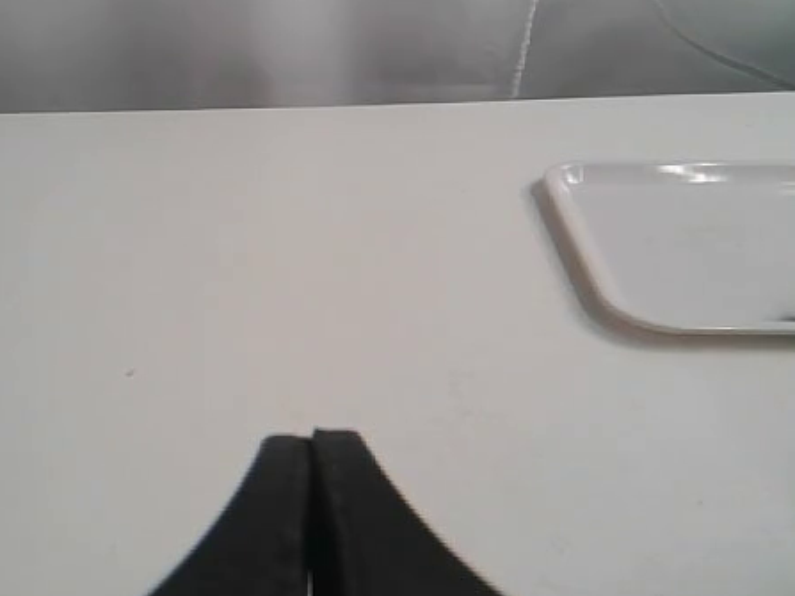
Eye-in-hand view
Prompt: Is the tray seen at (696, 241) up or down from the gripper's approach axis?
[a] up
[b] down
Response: [b]

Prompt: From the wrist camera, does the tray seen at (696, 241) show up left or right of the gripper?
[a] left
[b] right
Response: [b]

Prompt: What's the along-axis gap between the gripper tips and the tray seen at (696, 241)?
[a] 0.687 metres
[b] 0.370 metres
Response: [b]

